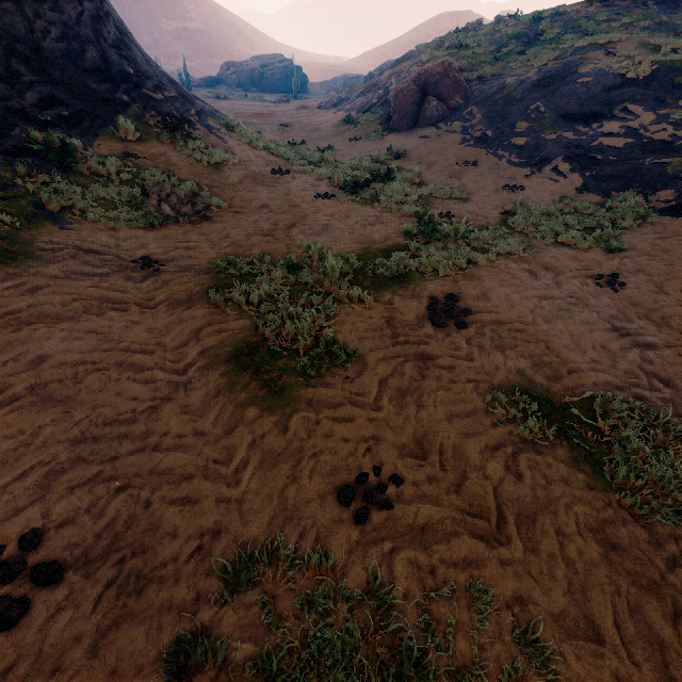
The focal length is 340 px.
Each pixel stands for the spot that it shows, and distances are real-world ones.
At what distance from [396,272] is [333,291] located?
1.34 m

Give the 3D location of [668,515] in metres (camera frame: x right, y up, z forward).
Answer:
(2.48, -1.32, 2.58)

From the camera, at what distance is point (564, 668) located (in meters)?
1.85

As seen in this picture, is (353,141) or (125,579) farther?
(353,141)

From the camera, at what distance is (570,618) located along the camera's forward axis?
205 cm

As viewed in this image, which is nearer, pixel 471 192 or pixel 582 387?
pixel 582 387

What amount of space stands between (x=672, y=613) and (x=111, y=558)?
348 centimetres

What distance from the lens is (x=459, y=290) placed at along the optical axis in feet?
17.3

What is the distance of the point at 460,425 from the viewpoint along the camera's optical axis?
3150 millimetres

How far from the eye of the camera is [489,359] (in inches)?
156

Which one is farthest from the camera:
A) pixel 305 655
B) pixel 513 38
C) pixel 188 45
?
pixel 188 45

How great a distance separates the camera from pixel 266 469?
8.86 ft

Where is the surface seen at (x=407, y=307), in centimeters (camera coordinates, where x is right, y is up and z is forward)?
(93, 47, 477)

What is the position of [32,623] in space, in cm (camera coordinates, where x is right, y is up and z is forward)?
(-164, -150, 181)

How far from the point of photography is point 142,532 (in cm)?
226

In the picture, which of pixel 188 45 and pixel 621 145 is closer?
pixel 621 145

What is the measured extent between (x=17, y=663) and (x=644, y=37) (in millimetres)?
24676

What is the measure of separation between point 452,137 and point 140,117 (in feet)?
38.0

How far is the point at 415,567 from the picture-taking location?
2199 mm

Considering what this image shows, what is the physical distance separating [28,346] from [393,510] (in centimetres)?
370

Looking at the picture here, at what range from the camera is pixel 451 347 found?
161 inches

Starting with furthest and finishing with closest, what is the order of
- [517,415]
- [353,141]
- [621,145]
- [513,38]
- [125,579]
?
[513,38] → [353,141] → [621,145] → [517,415] → [125,579]

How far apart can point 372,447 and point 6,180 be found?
7348 mm
